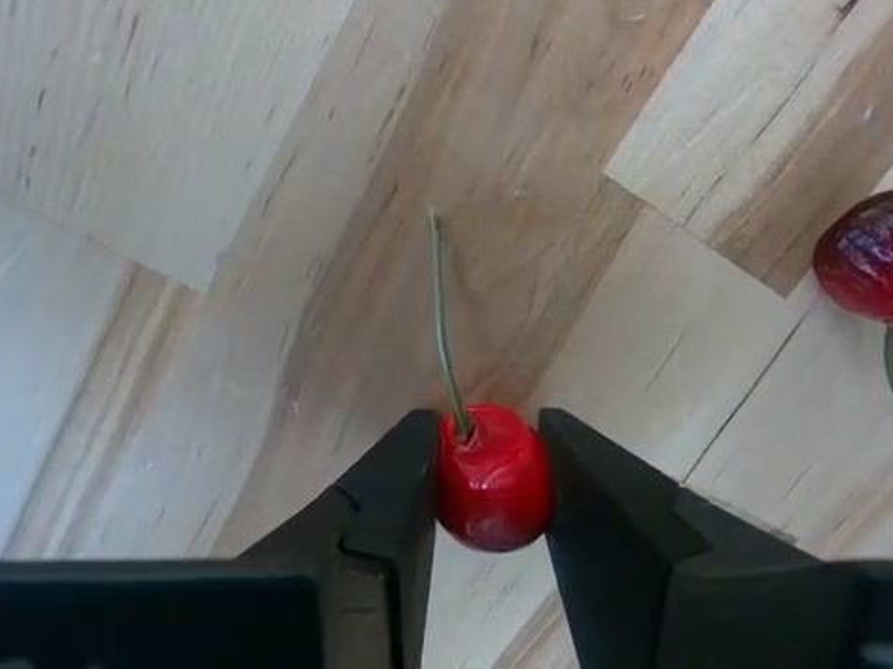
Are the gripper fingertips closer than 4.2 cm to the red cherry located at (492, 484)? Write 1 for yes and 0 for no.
1

